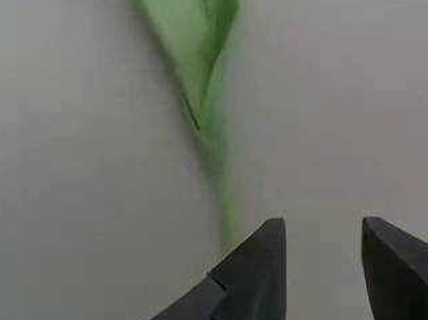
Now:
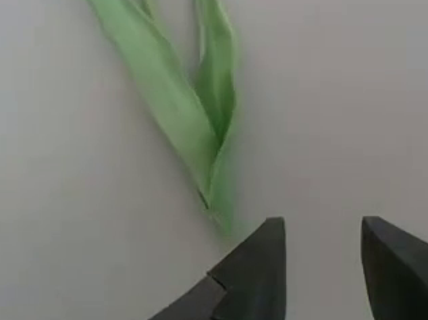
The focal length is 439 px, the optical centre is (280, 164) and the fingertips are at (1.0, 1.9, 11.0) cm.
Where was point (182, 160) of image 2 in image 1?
[175, 69]
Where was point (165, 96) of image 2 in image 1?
out of view
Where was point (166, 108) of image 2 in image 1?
out of view
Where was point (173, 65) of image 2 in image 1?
out of view
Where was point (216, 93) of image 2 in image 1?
out of view
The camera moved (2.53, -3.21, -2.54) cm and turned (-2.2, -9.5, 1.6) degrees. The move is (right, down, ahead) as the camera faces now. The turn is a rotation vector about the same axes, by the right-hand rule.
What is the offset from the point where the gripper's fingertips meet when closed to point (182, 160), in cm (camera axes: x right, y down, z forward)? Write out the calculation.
Same point in image 1: (175, 69)
Lens distortion: small
Corrected for the turn = (175, 69) rotated by (2.2, 9.5, -1.6) degrees = (246, 56)
Parallax in y = 56 - 160 = -104 px
Pixels from centre = 56 - 164 = -108 px
Depth = (focal length * move down - pixels from centre * move ahead) / parallax = (439 * (-3.21) - (-108) * (-2.54)) / (-104) = (-1409.19 - 274.32) / (-104) = -1683.51 / (-104) = 16.2 cm
Right of the camera = (x - centre x) * depth / focal length = (182 - 280) * 16.2 / 439 = -3.6 cm
Down from the camera = (y - centre y) * depth / focal length = (160 - 164) * 16.2 / 439 = -0.1 cm
From the fingertips = (right, down, depth) - fingertips = (-3.6, -0.1, 16.2) - (1.0, 1.9, 11.0) = (-4.6, -2.0, 5.2) cm
If I closed now, would that point be between the fingertips? no
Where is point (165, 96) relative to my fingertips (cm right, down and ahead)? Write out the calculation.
Same point in image 1: out of view, so can't triangulate
Depth: about 15.5 cm
Right of the camera = (x - centre x) * depth / focal length = (165 - 280) * 15.5 / 439 = -4.1 cm
Down from the camera = (y - centre y) * depth / focal length = (96 - 164) * 15.5 / 439 = -2.4 cm
From the fingertips = (right, down, depth) - fingertips = (-4.1, -2.4, 15.5) - (1.0, 1.9, 11.0) = (-5.1, -4.3, 4.5) cm
If I closed now, would that point be between the fingertips? no
